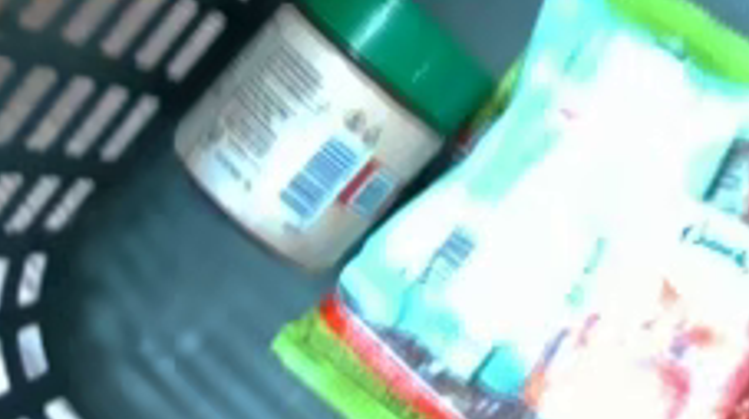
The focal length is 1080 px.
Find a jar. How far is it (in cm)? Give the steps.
Pixel: (354, 84)
Edges: (236, 217), (420, 10)
Apparent size = √((420 − 236)² + (217 − 10)²) = 277 px
Real size ≈ 8.1 cm
Depth = focal length × real size / apparent size = 1080 × 8.1 / 277 = 31.6 cm
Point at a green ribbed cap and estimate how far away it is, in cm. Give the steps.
Pixel: (354, 1)
Edges: (366, 70), (420, 12)
Apparent size = √((420 − 366)² + (70 − 12)²) = 79 px
Real size ≈ 2.3 cm
Depth = focal length × real size / apparent size = 1080 × 2.3 / 79 = 31.4 cm
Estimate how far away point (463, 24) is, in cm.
37.4
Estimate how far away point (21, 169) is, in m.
0.298
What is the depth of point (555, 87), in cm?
32.0
